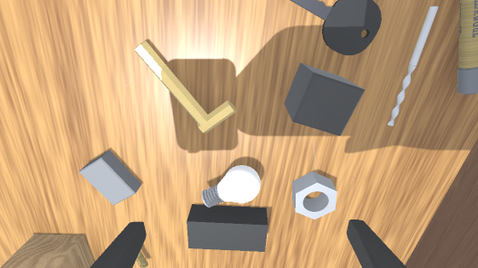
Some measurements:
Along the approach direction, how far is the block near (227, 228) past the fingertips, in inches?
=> The block near (227, 228): 1.8 inches.
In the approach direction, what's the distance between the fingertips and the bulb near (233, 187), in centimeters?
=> 4.1 centimeters.
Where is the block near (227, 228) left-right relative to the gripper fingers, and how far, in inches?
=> 0.5 inches to the left, roughly.
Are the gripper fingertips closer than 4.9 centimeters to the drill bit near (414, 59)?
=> no
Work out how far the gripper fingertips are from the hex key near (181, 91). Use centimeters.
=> Close to 7.9 centimeters.
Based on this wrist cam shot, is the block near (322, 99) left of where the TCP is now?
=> no
